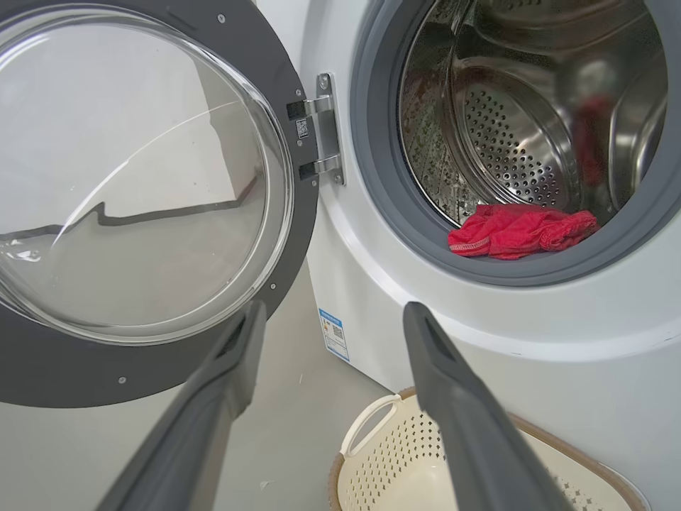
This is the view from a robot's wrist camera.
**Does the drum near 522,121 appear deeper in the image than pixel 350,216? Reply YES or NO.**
YES

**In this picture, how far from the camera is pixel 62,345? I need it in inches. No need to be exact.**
12 in

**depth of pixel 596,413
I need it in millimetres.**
348 mm

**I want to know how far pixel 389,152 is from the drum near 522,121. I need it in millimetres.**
328 mm

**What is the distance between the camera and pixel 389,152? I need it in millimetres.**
492 mm

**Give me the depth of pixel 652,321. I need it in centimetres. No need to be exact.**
29 cm

